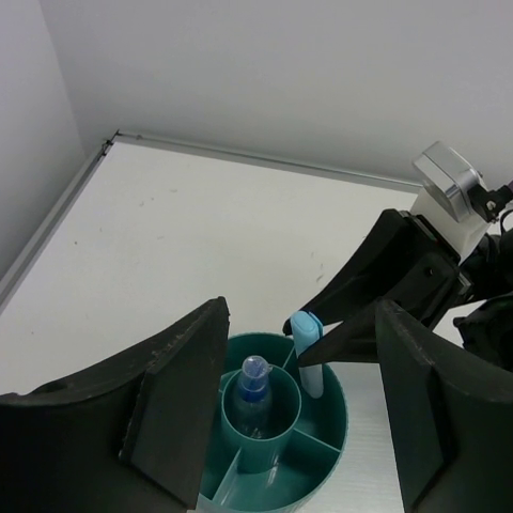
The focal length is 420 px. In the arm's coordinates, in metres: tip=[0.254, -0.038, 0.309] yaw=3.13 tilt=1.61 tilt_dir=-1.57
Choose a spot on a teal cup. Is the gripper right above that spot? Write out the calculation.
Teal cup: at (262, 453)
Going straight down, the gripper lands at: (250, 502)
Offset right in the image ≈ 0.004 m
Offset up in the image ≈ 0.019 m
Image right, in the arm's axes = (cos(yaw), sin(yaw)) = (cos(3.13), sin(3.13)) = (-1.000, 0.012)
Image up, in the arm's axes = (-sin(yaw), cos(yaw)) = (-0.012, -1.000)
Move = offset right · image right + offset up · image up = 0.004 · (-1.000, 0.012) + 0.019 · (-0.012, -1.000) = (-0.004, -0.019) m
New position = tip + move = (0.254, -0.038) + (-0.004, -0.019) = (0.250, -0.057) m
Length of the move = √((-0.004)² + (-0.019)²) = 0.019 m
Lined up (within 0.02 m)? 0.019 < 0.02, so yes
